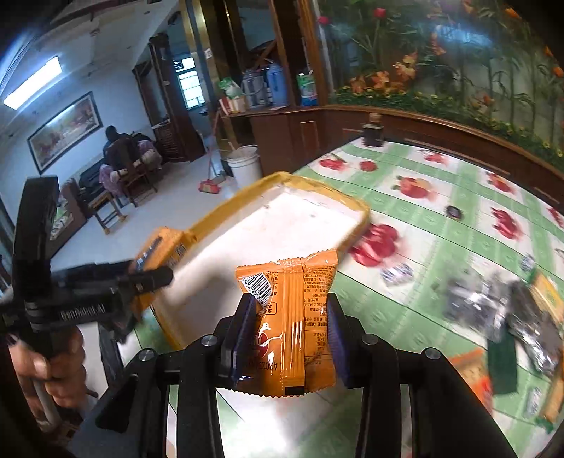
pixel (190, 76) vs pixel (462, 310) depth delta ... 366.8cm
shallower of pixel (377, 293) and pixel (330, 360) ... pixel (330, 360)
est. distance pixel (218, 98) to pixel (190, 76) ... 347.1cm
which nearer pixel (218, 98) vs pixel (278, 73) ... pixel (278, 73)
